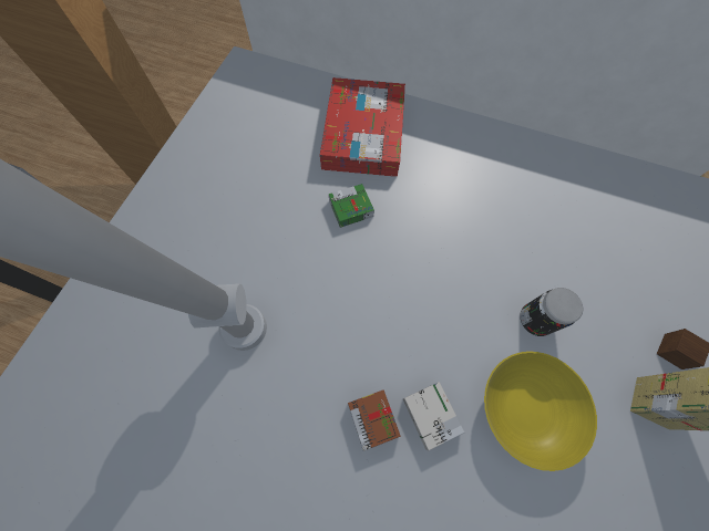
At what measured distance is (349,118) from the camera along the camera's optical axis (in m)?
0.870

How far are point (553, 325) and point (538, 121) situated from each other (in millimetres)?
639

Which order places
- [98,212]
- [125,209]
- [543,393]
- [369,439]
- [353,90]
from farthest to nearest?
1. [98,212]
2. [353,90]
3. [125,209]
4. [543,393]
5. [369,439]

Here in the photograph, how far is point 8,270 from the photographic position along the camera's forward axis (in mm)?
1384

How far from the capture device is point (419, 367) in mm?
708

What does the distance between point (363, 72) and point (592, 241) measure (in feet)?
2.488

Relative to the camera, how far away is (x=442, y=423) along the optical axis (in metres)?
0.646

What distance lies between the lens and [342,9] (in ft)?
3.059

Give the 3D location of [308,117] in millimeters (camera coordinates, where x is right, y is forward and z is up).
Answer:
(-117, 940, 375)

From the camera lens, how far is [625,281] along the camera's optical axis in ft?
2.566

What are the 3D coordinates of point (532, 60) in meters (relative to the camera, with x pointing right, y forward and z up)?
(0.423, 0.881, 0.489)

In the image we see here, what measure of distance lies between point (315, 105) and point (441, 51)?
348 mm

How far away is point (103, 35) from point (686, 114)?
58.60 inches

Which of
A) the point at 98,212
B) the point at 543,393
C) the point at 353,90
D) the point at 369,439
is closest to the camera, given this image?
the point at 369,439

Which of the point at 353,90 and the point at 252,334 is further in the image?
the point at 353,90

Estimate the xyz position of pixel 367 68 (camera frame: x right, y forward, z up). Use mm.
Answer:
(36, 1060, 566)

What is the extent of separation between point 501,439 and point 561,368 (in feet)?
0.561

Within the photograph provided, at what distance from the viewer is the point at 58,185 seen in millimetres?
1904

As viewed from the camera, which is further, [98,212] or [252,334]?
[98,212]

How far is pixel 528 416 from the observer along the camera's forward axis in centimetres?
67.4

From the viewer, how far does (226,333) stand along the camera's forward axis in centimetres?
69.2

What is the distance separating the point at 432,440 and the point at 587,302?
433 mm

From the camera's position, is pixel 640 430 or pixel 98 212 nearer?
pixel 640 430
